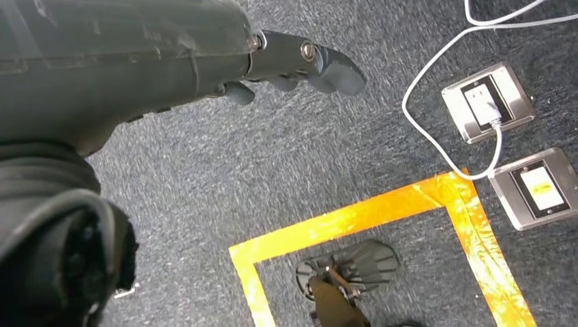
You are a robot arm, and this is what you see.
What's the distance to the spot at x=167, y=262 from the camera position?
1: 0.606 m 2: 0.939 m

2

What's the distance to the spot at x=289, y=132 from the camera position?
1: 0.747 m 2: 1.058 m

1

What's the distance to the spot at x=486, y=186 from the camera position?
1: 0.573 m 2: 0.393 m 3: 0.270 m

1

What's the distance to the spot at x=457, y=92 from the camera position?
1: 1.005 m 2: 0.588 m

2

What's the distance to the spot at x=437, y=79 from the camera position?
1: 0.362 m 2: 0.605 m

2

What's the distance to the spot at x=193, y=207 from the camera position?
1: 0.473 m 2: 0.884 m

2

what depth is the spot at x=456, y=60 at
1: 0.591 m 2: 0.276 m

1

